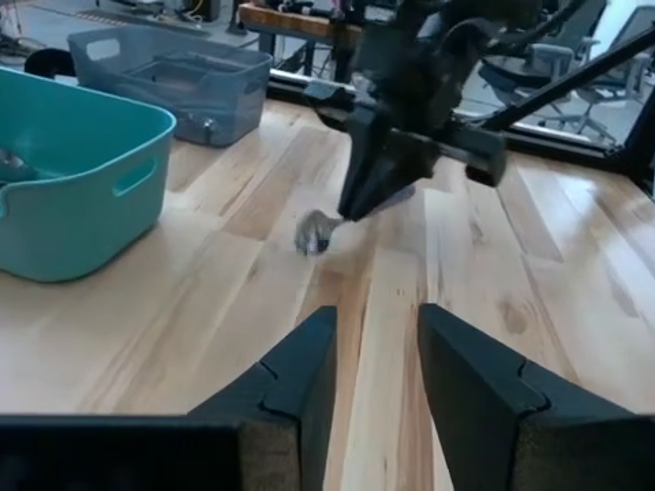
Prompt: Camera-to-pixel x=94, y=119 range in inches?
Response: 13.9 inches

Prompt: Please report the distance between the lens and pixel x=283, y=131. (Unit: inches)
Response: 22.4 inches

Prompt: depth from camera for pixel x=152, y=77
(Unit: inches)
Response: 24.0 inches

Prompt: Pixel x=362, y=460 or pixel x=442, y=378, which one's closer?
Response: pixel x=442, y=378

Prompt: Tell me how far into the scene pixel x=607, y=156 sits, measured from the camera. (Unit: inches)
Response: 25.1 inches

